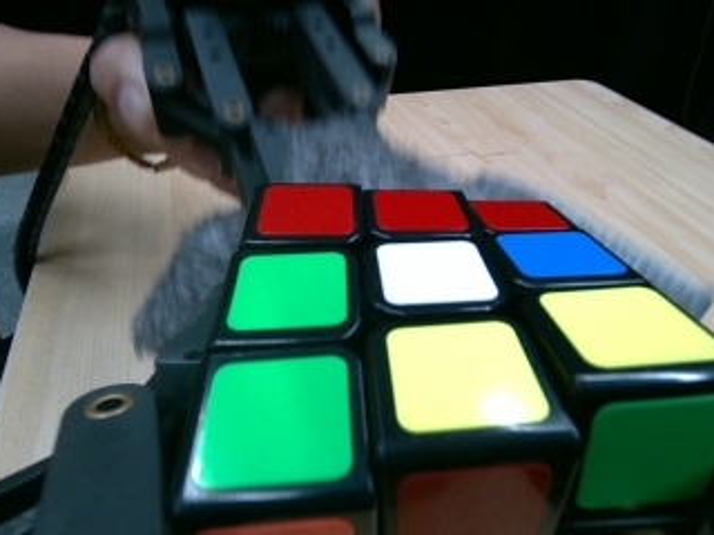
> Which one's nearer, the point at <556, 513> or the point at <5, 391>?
point at <556, 513>
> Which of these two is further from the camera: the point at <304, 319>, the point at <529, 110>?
point at <529, 110>
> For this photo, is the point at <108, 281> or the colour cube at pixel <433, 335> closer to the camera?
colour cube at pixel <433, 335>
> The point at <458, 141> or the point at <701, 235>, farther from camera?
point at <458, 141>
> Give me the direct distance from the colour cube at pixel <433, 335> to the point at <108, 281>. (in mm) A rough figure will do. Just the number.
279
